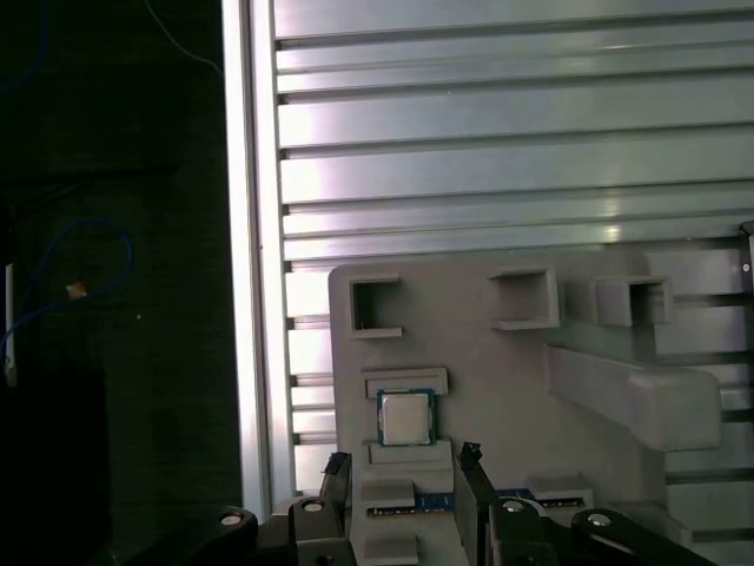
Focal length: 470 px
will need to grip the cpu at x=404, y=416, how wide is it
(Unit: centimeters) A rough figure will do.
4 cm
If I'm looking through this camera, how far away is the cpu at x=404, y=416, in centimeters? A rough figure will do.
30 cm
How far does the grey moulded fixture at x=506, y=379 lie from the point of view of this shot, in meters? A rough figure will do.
0.32 m
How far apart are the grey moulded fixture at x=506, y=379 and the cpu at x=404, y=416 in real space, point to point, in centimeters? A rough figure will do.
7 cm
